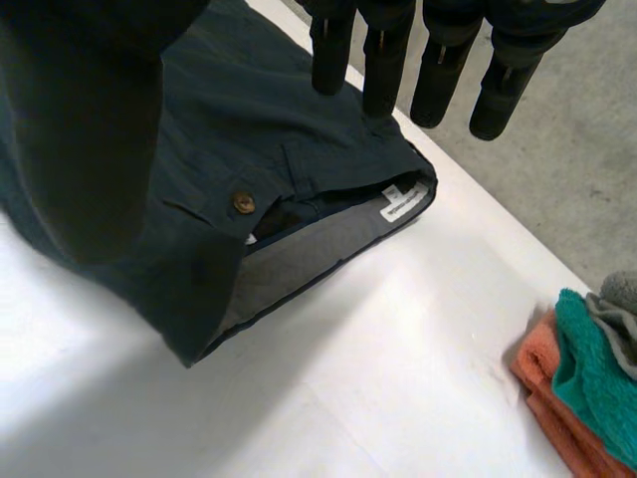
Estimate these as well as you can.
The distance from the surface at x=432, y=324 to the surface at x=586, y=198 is 42.2 centimeters.
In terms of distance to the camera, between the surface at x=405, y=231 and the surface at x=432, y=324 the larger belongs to the surface at x=405, y=231.
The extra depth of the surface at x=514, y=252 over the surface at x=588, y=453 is 24.5 centimeters.
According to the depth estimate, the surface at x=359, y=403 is 25.0 centimeters from the camera.
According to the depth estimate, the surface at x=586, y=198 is 59.1 centimeters from the camera.
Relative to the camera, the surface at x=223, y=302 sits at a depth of 22.3 centimeters.
